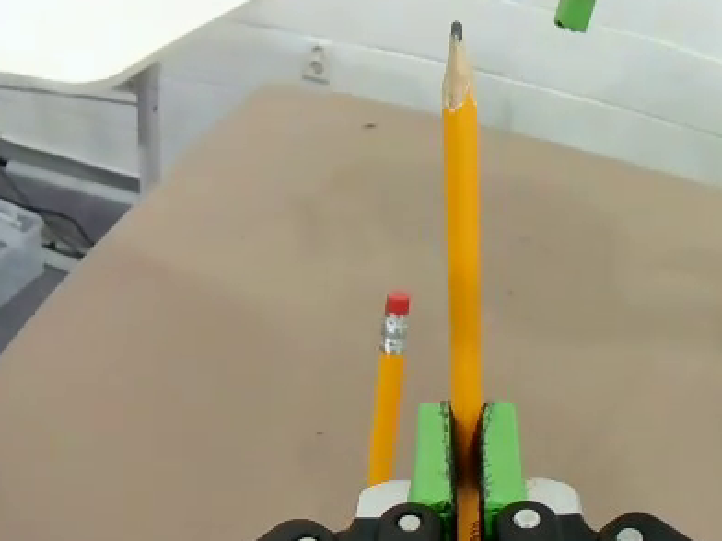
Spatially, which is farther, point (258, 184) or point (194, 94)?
point (194, 94)

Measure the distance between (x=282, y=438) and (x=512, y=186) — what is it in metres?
0.353

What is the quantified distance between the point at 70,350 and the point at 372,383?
188 millimetres

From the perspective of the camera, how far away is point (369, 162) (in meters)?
0.612

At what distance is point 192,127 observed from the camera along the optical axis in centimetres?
186.4

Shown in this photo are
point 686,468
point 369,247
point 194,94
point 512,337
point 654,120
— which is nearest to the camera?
point 686,468

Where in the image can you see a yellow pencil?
[461,293]

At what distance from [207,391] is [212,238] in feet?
0.498

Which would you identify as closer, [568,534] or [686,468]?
[568,534]

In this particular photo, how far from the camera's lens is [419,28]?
1.545m

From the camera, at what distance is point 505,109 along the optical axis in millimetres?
1605

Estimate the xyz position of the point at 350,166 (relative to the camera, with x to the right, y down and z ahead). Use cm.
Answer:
(-1.0, -9.4, 60.3)

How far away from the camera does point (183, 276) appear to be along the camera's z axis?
1.488ft

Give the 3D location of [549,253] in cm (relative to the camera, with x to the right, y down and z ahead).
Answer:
(15.3, -1.4, 52.8)

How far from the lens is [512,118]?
1.616 m

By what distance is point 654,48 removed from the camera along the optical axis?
4.667 ft

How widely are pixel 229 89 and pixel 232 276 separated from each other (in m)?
1.431

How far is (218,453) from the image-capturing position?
343mm
